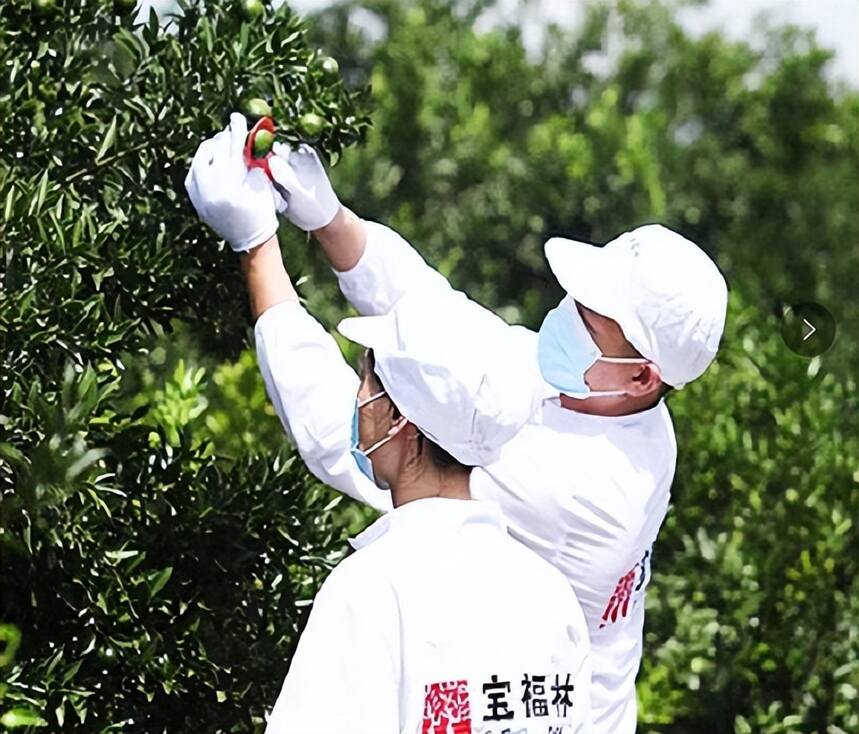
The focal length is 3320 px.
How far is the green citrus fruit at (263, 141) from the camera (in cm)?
648.7
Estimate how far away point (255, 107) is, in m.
6.609
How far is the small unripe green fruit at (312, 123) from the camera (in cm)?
670.5
